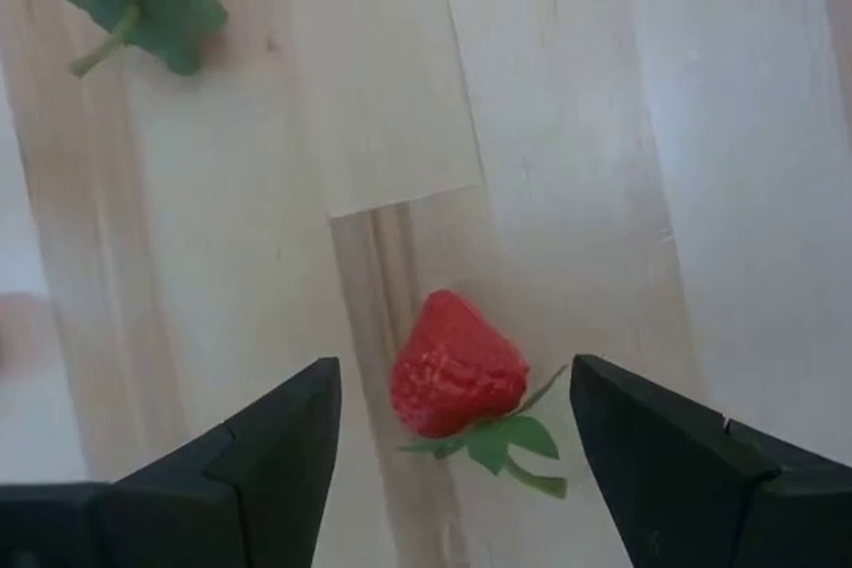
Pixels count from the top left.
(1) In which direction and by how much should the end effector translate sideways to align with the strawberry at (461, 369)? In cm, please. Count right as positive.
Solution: 0.1
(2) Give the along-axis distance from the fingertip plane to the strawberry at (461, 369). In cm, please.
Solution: 0.5
